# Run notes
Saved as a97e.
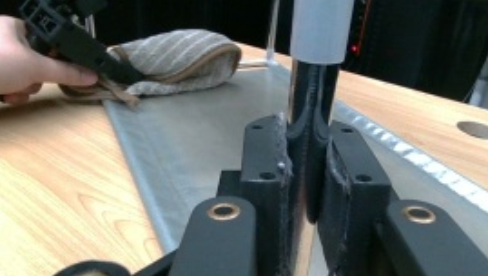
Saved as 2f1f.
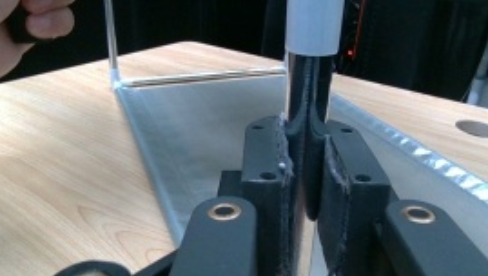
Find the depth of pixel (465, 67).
about 166.3 centimeters
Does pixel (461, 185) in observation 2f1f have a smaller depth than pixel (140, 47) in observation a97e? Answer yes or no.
yes
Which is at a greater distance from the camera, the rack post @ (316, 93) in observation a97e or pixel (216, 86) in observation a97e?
pixel (216, 86) in observation a97e
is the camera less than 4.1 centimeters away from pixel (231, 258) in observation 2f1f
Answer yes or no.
no
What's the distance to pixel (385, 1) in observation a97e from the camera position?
about 182.1 centimeters
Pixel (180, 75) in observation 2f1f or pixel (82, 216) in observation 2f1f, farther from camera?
pixel (180, 75) in observation 2f1f
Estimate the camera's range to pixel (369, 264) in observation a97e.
about 8.0 centimeters
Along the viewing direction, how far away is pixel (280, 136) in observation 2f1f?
about 9.4 centimeters
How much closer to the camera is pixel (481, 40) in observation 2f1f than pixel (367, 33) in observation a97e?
42.1 centimeters
